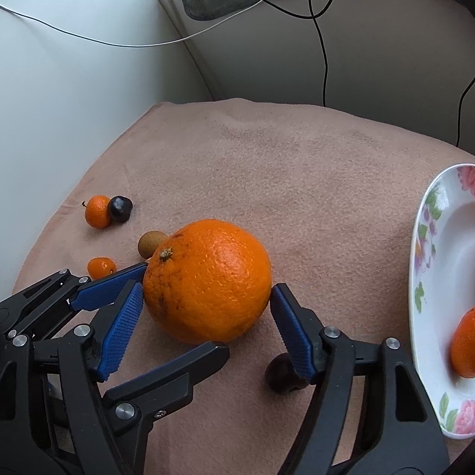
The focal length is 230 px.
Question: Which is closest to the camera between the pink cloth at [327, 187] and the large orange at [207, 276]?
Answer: the large orange

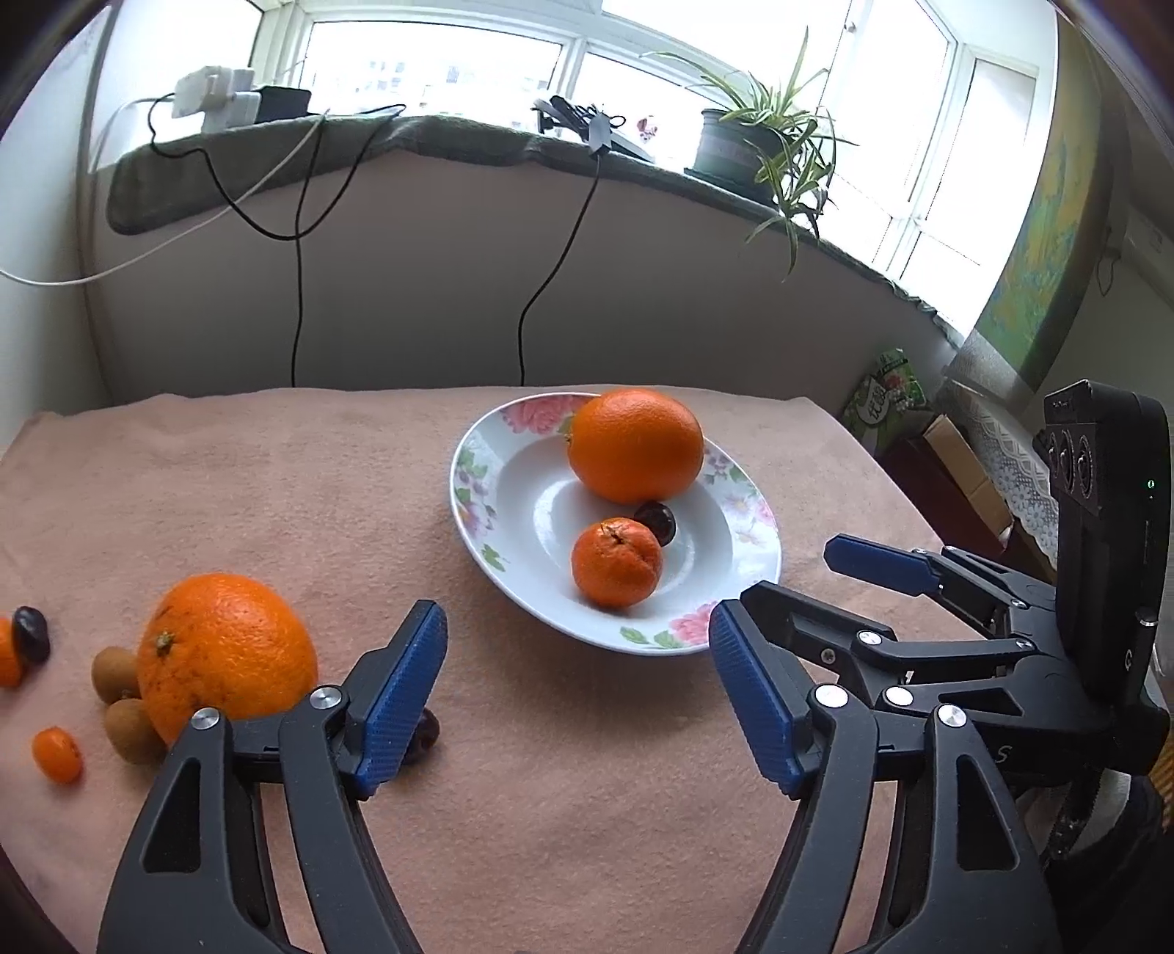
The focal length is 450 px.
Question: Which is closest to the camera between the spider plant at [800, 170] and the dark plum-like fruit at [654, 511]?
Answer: the dark plum-like fruit

